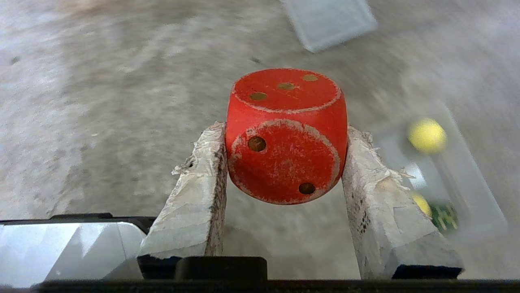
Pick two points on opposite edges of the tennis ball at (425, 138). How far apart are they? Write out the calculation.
Physical span ≈ 6.6 cm
Opposite edges: (416, 148), (439, 125)
Apparent span = √((439 − 416)² + (148 − 125)²) = 33 px
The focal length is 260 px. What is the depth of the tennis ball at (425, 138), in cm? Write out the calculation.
Depth = focal length × physical span / apparent span = 260 × 6.6 / 33 = 52.0 cm
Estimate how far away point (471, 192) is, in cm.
54.5
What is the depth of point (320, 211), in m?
0.596
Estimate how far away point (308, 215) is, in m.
0.597
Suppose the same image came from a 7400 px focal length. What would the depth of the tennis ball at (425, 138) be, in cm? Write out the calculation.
Depth = focal length × physical span / apparent span = 7400 × 6.6 / 33 = 1480.0 cm
